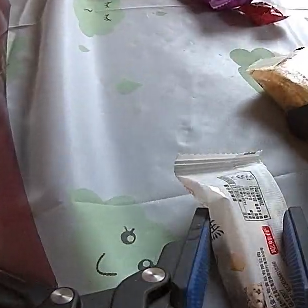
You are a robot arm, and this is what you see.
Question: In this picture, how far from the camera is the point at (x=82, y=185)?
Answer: Around 5.6 inches.

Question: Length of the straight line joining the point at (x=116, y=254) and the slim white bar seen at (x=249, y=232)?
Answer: Around 2.2 inches.

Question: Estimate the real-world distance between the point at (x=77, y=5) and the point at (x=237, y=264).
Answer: Around 8.7 inches.

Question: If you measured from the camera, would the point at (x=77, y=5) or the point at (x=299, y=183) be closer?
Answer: The point at (x=299, y=183).

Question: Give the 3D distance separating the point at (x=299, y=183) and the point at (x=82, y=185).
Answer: Around 4.2 inches.

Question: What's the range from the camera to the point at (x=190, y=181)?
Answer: Around 4.9 inches.

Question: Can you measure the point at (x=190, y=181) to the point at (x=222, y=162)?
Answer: Around 0.7 inches.

